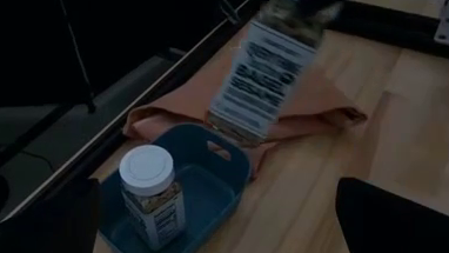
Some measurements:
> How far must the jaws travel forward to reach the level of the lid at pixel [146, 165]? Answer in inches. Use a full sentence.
The gripper's remaining advance to be level with the lid at pixel [146, 165] is 7.4 inches.
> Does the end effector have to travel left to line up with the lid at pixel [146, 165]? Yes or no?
yes
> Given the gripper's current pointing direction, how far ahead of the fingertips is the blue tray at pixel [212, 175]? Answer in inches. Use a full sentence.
Along the gripper's pointing direction, the blue tray lies ahead of the fingertips by 11.4 inches.
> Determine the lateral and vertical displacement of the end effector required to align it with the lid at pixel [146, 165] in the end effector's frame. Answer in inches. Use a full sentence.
To center the lid at pixel [146, 165] on the tool axis, the gripper moves 1.7 inches to the left and 3.0 inches down.
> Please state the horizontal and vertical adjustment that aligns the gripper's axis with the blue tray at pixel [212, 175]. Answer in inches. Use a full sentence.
To line the gripper up with the blue tray at pixel [212, 175] in its own frame, it should move 0.7 inches to the right and 5.4 inches down.
